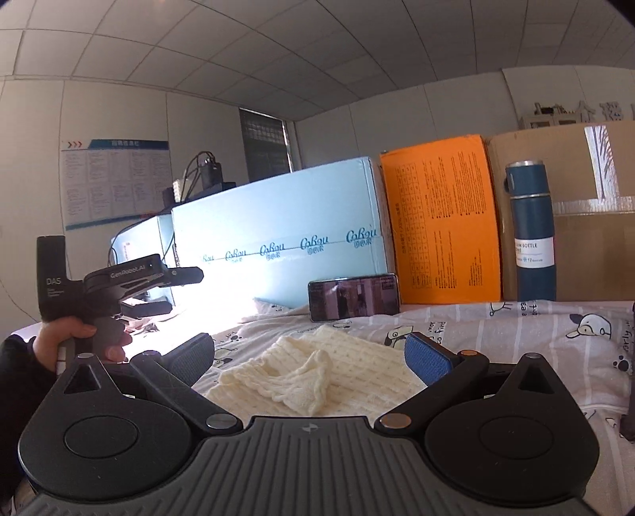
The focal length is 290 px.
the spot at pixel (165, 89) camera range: 249.6 cm
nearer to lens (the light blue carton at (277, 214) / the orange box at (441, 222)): the orange box
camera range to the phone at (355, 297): 50.9 cm
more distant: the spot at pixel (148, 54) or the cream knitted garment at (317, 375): the spot at pixel (148, 54)
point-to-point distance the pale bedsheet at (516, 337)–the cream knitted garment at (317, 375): 22.4 cm
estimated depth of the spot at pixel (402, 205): 51.0 cm
